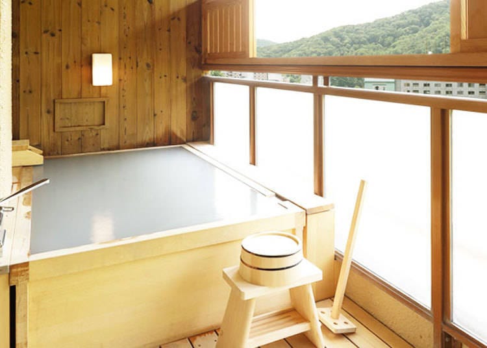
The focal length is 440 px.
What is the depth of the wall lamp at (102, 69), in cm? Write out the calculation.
Edge pixels: (102, 53), (102, 86)
Physical span ≈ 29.7 cm
Span in the image = 86 - 53 = 33 px
Distance = focal length × physical span / span in the image = 440 × 29.7 / 33 = 396.0 cm
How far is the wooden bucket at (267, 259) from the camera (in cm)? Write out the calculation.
Edge pixels: (239, 259), (304, 259)
Physical span ≈ 25.5 cm
Span in the image = 304 - 239 = 65 px
Distance = focal length × physical span / span in the image = 440 × 25.5 / 65 = 172.6 cm
